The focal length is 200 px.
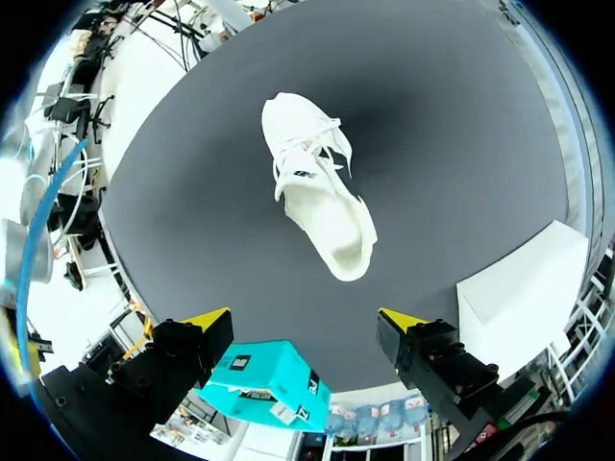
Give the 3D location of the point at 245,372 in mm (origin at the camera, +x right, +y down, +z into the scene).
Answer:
(-142, 322, 385)

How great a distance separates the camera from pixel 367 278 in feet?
1.173

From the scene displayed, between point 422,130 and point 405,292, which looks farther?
point 405,292

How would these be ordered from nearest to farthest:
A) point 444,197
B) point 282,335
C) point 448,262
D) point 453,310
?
point 444,197 → point 448,262 → point 453,310 → point 282,335

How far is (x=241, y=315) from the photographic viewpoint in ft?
1.523

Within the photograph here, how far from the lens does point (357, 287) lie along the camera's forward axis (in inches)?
14.50

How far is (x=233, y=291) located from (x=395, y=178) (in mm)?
413

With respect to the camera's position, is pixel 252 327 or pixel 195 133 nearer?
pixel 195 133

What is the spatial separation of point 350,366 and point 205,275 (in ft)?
1.449

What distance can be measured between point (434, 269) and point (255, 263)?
0.354m

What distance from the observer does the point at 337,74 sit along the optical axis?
0.256 metres

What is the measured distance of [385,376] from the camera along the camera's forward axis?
0.441 meters

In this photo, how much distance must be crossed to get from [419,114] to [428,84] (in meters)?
0.070

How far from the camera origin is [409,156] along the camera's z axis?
10.87 inches

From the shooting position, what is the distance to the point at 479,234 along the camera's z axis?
280mm

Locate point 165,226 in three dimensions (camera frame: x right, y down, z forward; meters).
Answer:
(-0.360, -0.024, 0.433)

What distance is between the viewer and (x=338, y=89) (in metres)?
0.266
